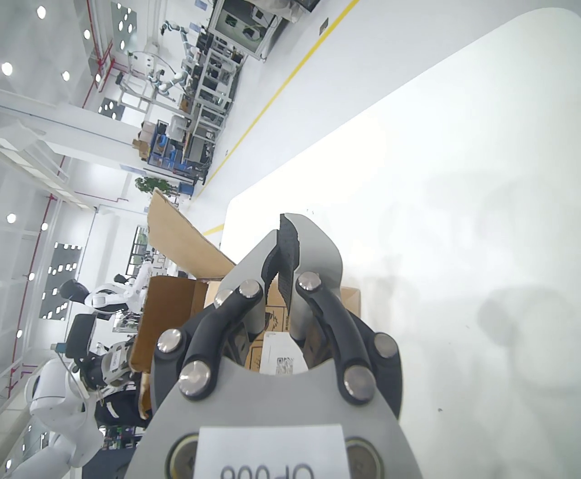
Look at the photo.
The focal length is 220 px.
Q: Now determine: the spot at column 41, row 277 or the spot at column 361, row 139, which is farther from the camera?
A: The spot at column 41, row 277.
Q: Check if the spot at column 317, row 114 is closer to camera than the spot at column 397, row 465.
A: No.
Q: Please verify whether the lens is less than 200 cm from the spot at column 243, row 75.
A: No.
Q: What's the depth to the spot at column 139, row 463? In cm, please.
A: 4 cm.
